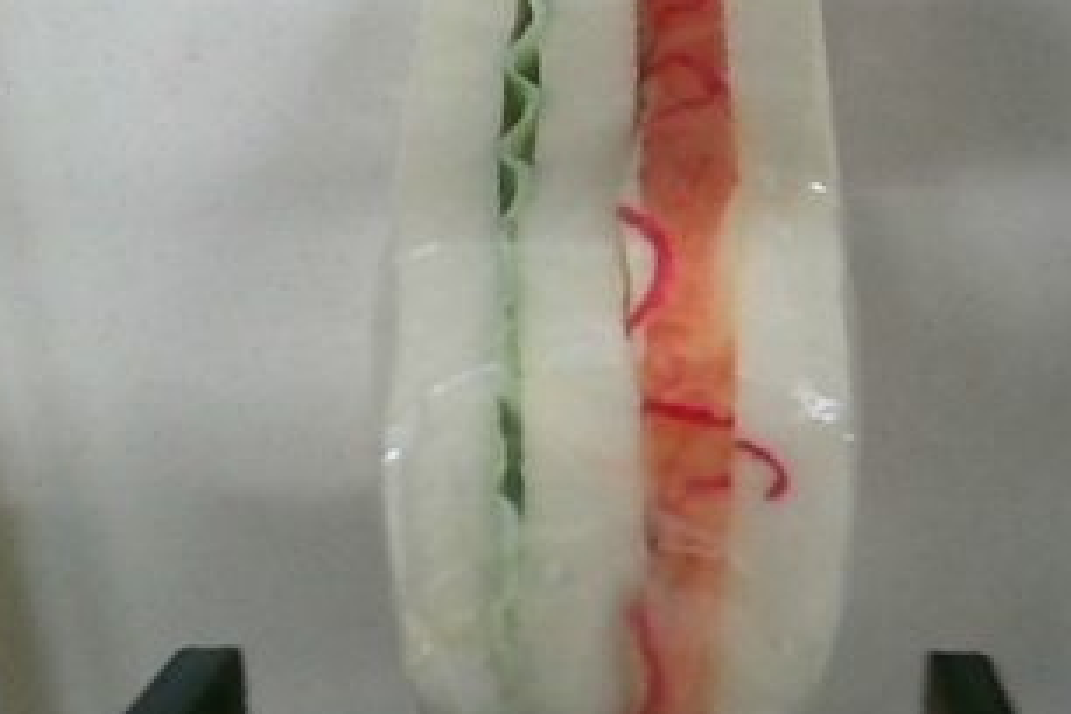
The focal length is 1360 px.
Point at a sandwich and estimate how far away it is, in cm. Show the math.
Location: (621, 442)
Edges: (383, 455), (855, 455)
Apparent size = 855 - 383 = 472 px
Physical size ≈ 5.0 cm
Depth = focal length × physical size / apparent size = 1360 × 5.0 / 472 = 14.4 cm
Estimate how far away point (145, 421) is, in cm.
21.3
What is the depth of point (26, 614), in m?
0.22
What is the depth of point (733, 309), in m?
0.15
